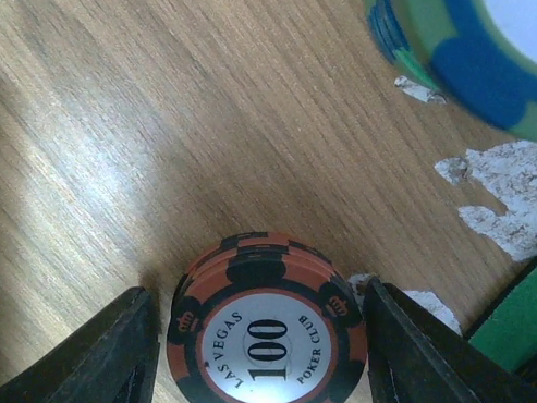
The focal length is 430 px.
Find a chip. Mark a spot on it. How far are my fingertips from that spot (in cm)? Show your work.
Where the fingertips would meet: at (262, 308), depth ≈ 9.6 cm
Chip: at (266, 344), depth ≈ 8.3 cm
Forward = object depth - fingertip depth = 8.3 - 9.6 = -1.3 cm
Right of the fingertips ≈ 0.1 cm
Down from the fingertips ≈ 0.3 cm
Total distance = √(forward² + right² + down²) = √((-1.3)² + 0.1² + 0.3²) = 1.3 cm
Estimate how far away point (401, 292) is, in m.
0.086
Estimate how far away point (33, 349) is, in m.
0.099
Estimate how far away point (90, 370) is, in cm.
6.5
